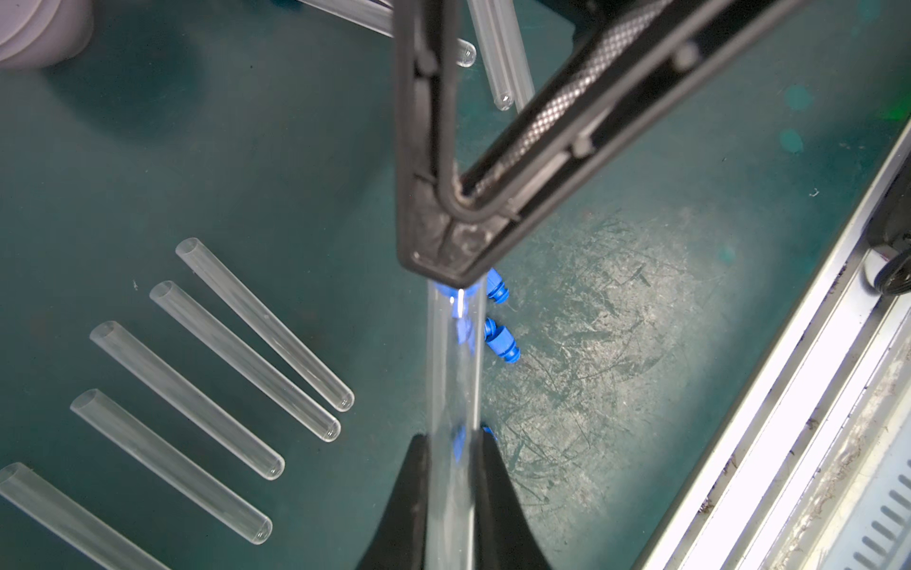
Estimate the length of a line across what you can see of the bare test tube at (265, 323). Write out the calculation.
Real size ≈ 15.5 cm
Opposite edges: (182, 241), (350, 407)
Size in the image = sqrt((350 - 182)^2 + (407 - 241)^2) = 236 px
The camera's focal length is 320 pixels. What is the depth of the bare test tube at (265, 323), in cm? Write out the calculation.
Depth = focal length * real size / size in the image = 320 * 15.5 / 236 = 21.0 cm
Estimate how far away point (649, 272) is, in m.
0.21
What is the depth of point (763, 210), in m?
0.21
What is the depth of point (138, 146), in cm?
21.8
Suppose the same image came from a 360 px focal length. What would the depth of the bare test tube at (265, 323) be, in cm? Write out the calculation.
Depth = focal length * real size / size in the image = 360 * 15.5 / 236 = 23.6 cm
